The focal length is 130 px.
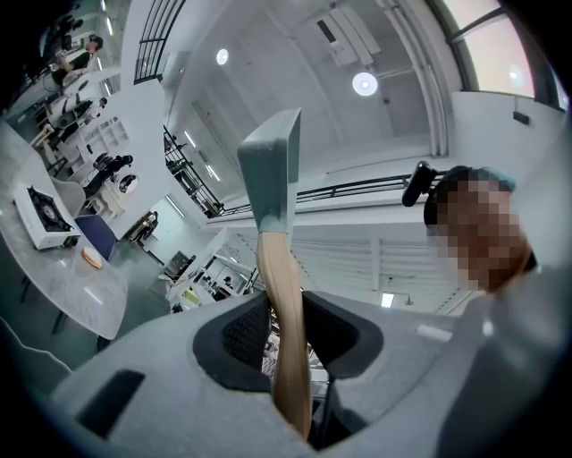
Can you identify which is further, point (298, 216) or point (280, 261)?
point (298, 216)

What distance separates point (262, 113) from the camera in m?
3.932

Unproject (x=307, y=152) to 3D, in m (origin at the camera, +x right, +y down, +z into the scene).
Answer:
(0.783, -2.572, 4.438)

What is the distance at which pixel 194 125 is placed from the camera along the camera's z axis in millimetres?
4710

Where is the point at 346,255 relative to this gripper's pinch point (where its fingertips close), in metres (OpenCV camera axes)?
(1.056, 0.487, 2.121)

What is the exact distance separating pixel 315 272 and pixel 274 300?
134.59 inches

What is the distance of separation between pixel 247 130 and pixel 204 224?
13.427 ft

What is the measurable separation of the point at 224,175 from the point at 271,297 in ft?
25.920

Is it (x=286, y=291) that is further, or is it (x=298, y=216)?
(x=298, y=216)

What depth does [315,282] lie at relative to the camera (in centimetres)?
367.8

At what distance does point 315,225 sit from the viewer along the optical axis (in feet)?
5.908

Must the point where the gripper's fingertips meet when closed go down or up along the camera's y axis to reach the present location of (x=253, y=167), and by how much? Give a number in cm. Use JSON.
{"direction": "up", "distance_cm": 9.7}

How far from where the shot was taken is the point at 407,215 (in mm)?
1097

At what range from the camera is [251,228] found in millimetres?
2938

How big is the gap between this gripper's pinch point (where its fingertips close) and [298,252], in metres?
2.954

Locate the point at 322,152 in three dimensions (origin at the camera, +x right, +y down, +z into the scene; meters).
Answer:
(1.245, -2.481, 4.231)

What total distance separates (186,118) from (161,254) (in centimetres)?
607.0

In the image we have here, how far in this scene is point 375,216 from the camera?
1326 mm

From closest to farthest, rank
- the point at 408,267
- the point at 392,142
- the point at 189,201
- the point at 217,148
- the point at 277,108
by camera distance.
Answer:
the point at 408,267 < the point at 392,142 < the point at 277,108 < the point at 189,201 < the point at 217,148

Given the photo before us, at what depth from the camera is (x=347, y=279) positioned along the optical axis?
2.752 metres

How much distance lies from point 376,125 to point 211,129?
6492 millimetres

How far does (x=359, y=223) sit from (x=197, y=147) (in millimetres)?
7746

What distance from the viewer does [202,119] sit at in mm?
4692

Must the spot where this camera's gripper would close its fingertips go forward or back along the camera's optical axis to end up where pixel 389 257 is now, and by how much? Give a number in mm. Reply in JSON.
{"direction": "forward", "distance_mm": 1640}

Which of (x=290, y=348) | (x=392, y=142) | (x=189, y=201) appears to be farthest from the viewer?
(x=189, y=201)

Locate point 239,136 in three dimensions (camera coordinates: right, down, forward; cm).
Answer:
(-193.7, -366.4, 485.2)

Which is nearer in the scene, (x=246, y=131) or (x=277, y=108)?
(x=277, y=108)
